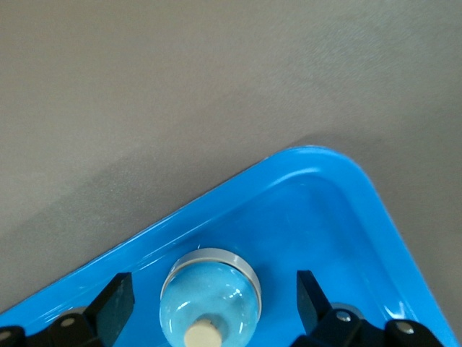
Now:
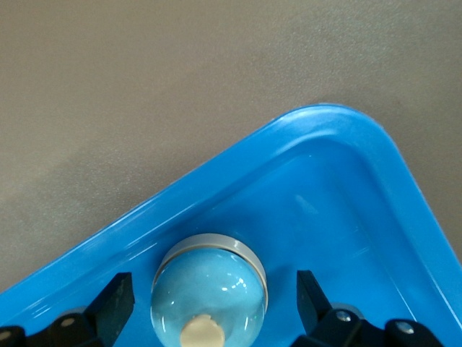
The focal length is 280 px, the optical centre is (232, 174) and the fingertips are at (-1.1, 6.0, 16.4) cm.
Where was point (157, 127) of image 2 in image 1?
[169, 155]
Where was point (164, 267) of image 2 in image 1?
[173, 276]
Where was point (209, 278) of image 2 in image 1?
[210, 288]
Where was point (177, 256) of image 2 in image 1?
[184, 267]
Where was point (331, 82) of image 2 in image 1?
[321, 121]
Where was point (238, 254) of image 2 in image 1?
[236, 268]
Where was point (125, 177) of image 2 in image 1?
[140, 197]
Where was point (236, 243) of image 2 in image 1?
[235, 258]
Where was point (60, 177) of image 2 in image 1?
[85, 195]
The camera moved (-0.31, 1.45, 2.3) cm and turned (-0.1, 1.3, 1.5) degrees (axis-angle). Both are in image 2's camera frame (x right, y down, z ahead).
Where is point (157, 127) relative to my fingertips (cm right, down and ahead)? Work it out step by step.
In image 1: (169, 155)
Lens distortion: small
Corrected for the turn = (169, 155) rotated by (0.1, -1.3, -1.5) degrees = (162, 156)
Parallax in y = 156 - 127 = 29 px
Pixels from centre = 156 - 174 = -18 px
Depth = (focal length * move down - pixels from centre * move ahead) / parallax = (280 * 1.45 - (-18) * 2.3) / 29 = (406 - (-41.4)) / 29 = 447.4 / 29 = 15.4 cm
Right of the camera = (x - centre x) * depth / focal length = (157 - 232) * 15.4 / 280 = -4.1 cm
Down from the camera = (y - centre y) * depth / focal length = (127 - 174) * 15.4 / 280 = -2.6 cm
From the fingertips = (right, down, depth) - fingertips = (-4.1, -2.6, 15.4) - (-1.1, 6.0, 16.4) = (-3.0, -8.6, -1.0) cm
Would the fingertips close on that exact spot? no
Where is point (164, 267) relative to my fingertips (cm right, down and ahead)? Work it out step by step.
In image 1: (173, 276)
Lens distortion: small
Corrected for the turn = (173, 276) rotated by (0.1, -1.3, -1.5) degrees = (169, 278)
Parallax in y = 278 - 267 = 11 px
Pixels from centre = 278 - 174 = 104 px
Depth = (focal length * move down - pixels from centre * move ahead) / parallax = (280 * 1.45 - 104 * 2.3) / 11 = (406 - 239.2) / 11 = 166.8 / 11 = 15.2 cm
Right of the camera = (x - centre x) * depth / focal length = (164 - 232) * 15.2 / 280 = -3.7 cm
Down from the camera = (y - centre y) * depth / focal length = (267 - 174) * 15.2 / 280 = 5.0 cm
From the fingertips = (right, down, depth) - fingertips = (-3.7, 5.0, 15.2) - (-1.1, 6.0, 16.4) = (-2.6, -1.0, -1.2) cm
Would the fingertips close on that exact spot? maybe
